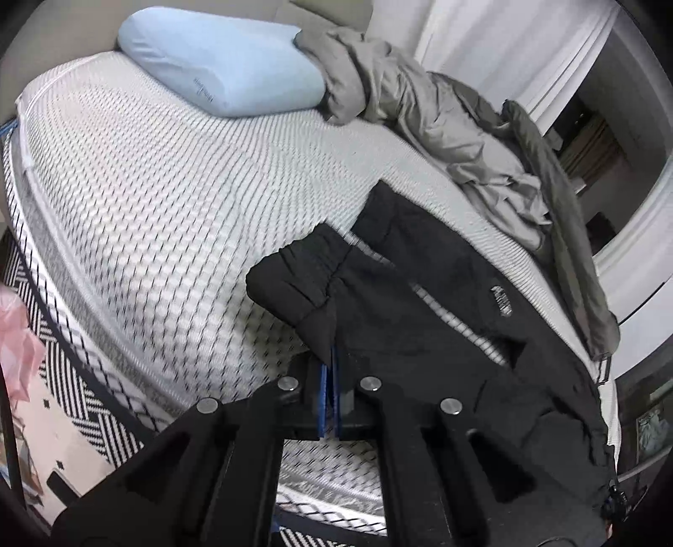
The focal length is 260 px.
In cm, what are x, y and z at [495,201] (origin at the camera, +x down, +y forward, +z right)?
(-19.3, 59.6, 45.9)

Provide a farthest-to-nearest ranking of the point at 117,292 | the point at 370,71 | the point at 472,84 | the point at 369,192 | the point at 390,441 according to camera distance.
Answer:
the point at 472,84 > the point at 370,71 > the point at 369,192 > the point at 117,292 > the point at 390,441

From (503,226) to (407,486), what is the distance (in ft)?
2.487

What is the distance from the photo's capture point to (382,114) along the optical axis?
61.3 centimetres

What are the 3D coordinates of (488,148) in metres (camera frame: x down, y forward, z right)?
(-0.352, 0.584, 0.455)

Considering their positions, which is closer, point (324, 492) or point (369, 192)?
point (324, 492)

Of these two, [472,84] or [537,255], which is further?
[472,84]

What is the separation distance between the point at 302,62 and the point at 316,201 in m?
0.373

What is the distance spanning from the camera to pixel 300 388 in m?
0.082

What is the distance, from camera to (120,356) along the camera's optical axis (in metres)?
0.119

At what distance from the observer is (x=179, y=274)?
14.9cm

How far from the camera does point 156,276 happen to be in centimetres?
13.9

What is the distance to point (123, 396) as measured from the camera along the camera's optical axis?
114 millimetres

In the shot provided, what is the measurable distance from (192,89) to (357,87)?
0.397m

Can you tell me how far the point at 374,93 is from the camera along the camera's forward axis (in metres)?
0.528

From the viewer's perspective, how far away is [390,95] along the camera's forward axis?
1.840ft

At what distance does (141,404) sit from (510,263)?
705 millimetres
